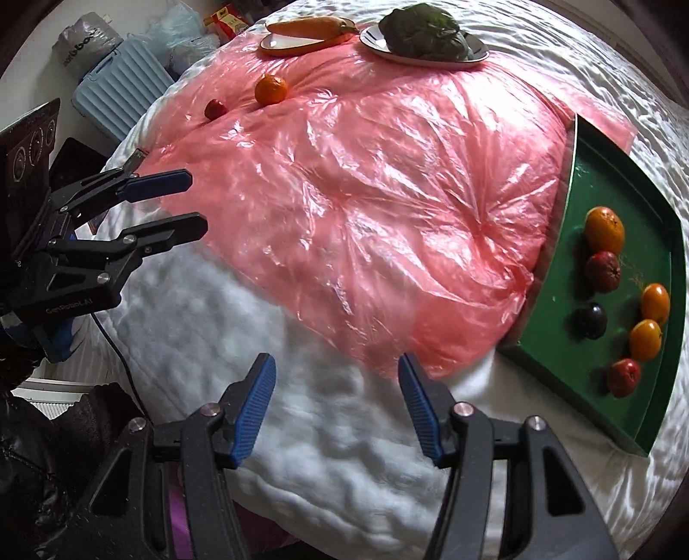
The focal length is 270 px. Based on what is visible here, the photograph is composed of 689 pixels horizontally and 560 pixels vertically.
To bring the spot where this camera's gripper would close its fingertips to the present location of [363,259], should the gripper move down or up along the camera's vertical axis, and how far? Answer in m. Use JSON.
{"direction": "up", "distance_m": 0.056}

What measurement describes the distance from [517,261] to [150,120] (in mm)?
588

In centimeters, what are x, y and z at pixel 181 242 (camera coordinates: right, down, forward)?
(-9.3, -2.8, 13.7)

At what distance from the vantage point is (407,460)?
143 millimetres

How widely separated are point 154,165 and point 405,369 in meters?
0.394

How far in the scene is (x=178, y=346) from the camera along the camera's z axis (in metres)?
0.182

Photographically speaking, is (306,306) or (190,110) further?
(190,110)

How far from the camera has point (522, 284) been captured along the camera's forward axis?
0.496ft

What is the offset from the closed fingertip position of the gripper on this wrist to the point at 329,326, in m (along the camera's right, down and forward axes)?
(-0.006, -0.013, 0.037)

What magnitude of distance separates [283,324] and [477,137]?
0.224 metres

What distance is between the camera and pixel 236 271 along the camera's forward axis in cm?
18.7

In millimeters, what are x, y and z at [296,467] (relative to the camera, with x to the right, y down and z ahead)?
(-28, 124, 153)

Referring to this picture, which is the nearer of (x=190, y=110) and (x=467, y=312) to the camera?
(x=467, y=312)

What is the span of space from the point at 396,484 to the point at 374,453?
3.0cm

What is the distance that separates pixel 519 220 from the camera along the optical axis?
0.538 ft

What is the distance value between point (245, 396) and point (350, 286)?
0.325ft

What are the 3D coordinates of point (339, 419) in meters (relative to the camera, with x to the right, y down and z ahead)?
(0.002, 0.085, 0.159)

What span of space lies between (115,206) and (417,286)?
413mm

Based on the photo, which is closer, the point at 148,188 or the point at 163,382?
the point at 148,188

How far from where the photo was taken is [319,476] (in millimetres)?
151

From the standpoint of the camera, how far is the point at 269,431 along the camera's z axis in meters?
0.160

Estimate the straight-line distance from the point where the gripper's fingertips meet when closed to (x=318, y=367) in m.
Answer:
0.041

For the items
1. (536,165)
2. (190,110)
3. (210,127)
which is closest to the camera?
(536,165)

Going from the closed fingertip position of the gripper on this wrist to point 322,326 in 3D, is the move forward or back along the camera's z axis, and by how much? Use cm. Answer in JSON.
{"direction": "forward", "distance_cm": 3.8}

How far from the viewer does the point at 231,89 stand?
0.290 metres

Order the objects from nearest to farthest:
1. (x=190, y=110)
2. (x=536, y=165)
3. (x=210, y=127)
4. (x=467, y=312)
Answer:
(x=467, y=312)
(x=536, y=165)
(x=210, y=127)
(x=190, y=110)

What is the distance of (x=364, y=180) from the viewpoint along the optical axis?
194 mm
